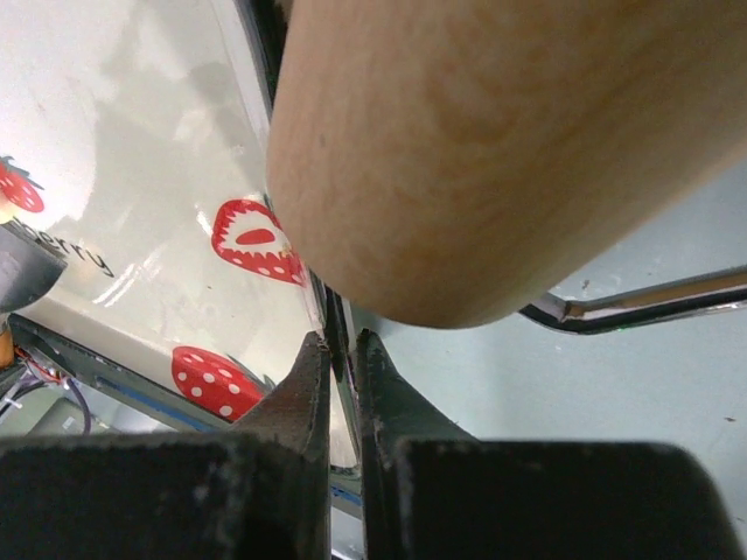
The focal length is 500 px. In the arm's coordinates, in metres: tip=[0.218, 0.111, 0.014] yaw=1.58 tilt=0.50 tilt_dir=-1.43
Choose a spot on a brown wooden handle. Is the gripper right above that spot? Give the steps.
Brown wooden handle: pixel (495, 127)
Going straight down, the gripper lands at: (352, 332)
Error right in the image ≈ 0.028 m
Error up in the image ≈ 0.103 m
Image right, in the arm's axes = (cos(yaw), sin(yaw)) = (cos(1.58), sin(1.58)) = (-0.009, 1.000)
Image up, in the arm's axes = (-sin(yaw), cos(yaw)) = (-1.000, -0.009)
Move = error right × image right + error up × image up = 0.028 × (-0.009, 1.000) + 0.103 × (-1.000, -0.009) = (-0.103, 0.027) m
New position = tip + move = (0.218, 0.111) + (-0.103, 0.027) = (0.115, 0.138) m
Distance to move = √((-0.103)² + 0.027²) = 0.106 m
Lined up (within 0.02 m)? 0.106 ≥ 0.02, so no
